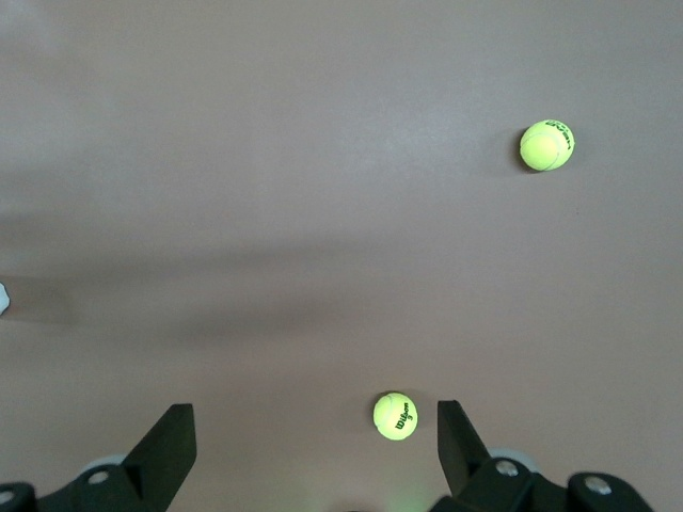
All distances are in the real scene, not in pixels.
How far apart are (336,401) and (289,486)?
18.5 cm

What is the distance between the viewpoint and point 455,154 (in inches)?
23.59

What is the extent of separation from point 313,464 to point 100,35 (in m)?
0.744

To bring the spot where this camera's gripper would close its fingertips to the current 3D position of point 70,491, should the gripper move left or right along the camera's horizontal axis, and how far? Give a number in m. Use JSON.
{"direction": "left", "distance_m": 0.057}

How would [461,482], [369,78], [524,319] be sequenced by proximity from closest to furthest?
1. [461,482]
2. [369,78]
3. [524,319]

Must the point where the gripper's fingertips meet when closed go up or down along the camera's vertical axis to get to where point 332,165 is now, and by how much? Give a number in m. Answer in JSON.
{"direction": "up", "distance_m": 0.195}

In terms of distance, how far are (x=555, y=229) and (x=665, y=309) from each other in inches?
8.54

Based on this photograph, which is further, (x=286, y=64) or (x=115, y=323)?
(x=115, y=323)

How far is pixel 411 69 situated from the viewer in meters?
0.580

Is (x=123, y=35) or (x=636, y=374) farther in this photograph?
(x=636, y=374)

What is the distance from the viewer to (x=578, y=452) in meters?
0.680

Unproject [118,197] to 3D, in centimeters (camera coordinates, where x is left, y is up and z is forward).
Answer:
(34.6, 9.2, 63.0)

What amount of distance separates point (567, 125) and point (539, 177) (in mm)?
81

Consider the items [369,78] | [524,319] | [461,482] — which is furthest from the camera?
[524,319]

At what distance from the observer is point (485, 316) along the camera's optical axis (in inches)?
25.30

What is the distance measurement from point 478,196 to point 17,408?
33.06 inches

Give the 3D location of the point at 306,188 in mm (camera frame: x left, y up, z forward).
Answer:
(55, 104, 617)

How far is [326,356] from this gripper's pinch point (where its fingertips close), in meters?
0.512

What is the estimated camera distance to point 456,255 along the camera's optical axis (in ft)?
2.056

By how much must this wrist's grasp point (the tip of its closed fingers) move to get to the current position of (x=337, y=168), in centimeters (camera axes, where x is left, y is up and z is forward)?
(-0.2, 19.2, 44.6)

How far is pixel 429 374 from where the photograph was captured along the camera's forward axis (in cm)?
66.4

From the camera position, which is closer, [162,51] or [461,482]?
[461,482]

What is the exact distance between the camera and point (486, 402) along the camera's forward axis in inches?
26.36

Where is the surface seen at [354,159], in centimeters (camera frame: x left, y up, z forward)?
(-1.6, 14.4, 60.6)

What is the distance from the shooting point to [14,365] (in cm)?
68.7

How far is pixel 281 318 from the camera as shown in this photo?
0.656 m

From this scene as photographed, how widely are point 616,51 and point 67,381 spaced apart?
3.228ft
